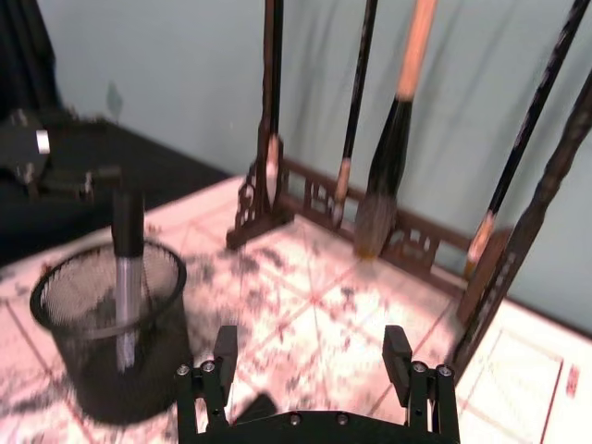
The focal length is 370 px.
I need to know if point <97, 404> is closer than 10 cm to the camera. Return a boolean.
false

So how far away from us is point <48, 368> in this picture? Use a full sentence.
From the viewpoint of this photo, point <48, 368> is 27.5 cm away.

What depth does the camera see point <46, 380> at? Use a full sentence.
The z-distance from the camera to point <46, 380> is 26.7 cm.

Tell me how far into the scene point <262, 13> sits, measured from the camera. Use a full sentence.
The estimated depth of point <262, 13> from the camera is 44.1 cm.

How much distance separates the camera from point <408, 28>? Use a full sentence.
Point <408, 28> has a depth from the camera of 34.9 cm.

